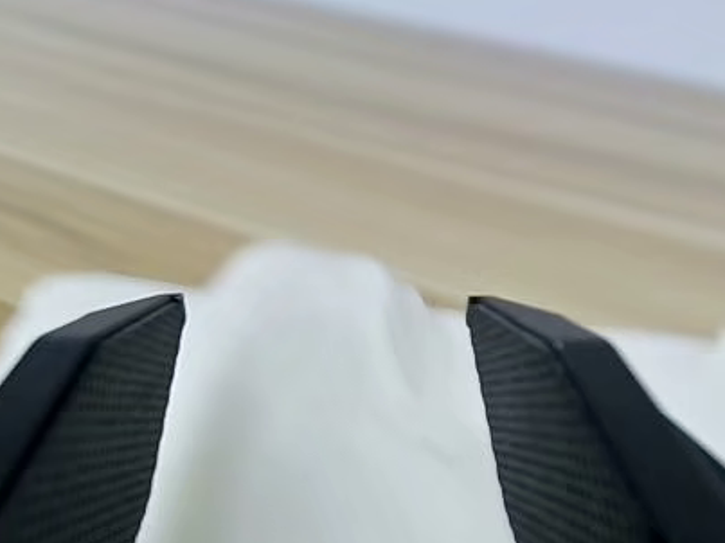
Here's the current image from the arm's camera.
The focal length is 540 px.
- depth reading for point (486, 240): 25 centimetres
- depth reading for the T-shirt @ (308, 464): 16 centimetres
- depth reading for point (161, 351): 9 centimetres
- depth reading for point (526, 531): 8 centimetres
- depth reading for point (175, 319): 10 centimetres
- depth reading for point (31, 371): 6 centimetres
- point (56, 97) distance from viewpoint: 29 centimetres
- depth of point (245, 443): 16 centimetres
